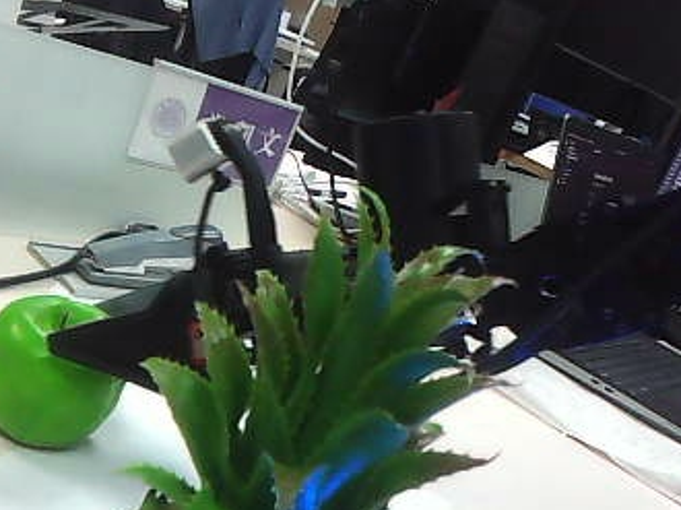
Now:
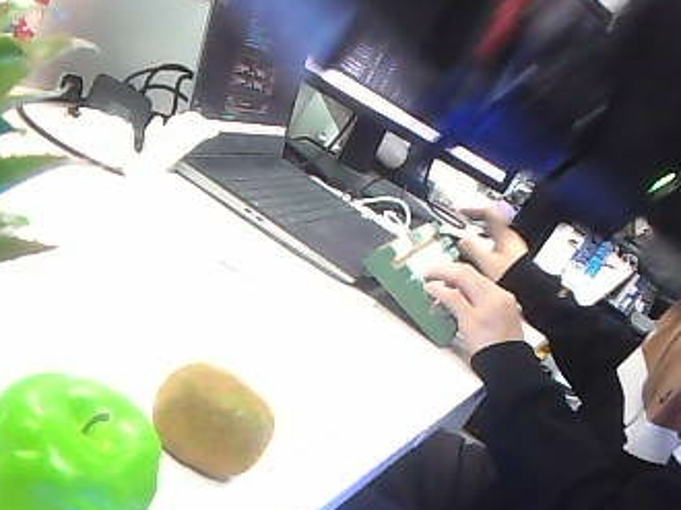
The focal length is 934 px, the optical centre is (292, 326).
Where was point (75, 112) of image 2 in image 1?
hidden
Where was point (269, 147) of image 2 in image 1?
hidden
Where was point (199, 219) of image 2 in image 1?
[546, 394]
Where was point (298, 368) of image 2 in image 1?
out of view
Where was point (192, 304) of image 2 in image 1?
[550, 483]
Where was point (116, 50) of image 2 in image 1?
hidden
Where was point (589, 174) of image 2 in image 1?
out of view
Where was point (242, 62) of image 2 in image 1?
hidden
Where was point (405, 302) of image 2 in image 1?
out of view
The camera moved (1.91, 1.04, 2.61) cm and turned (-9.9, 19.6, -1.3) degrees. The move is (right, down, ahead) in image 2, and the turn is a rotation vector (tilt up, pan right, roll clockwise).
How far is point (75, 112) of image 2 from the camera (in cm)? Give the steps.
In image 1: hidden, so can't triangulate
Depth ≈ 103.4 cm
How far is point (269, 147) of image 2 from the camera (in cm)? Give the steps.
In image 1: hidden, so can't triangulate
Depth ≈ 130.2 cm
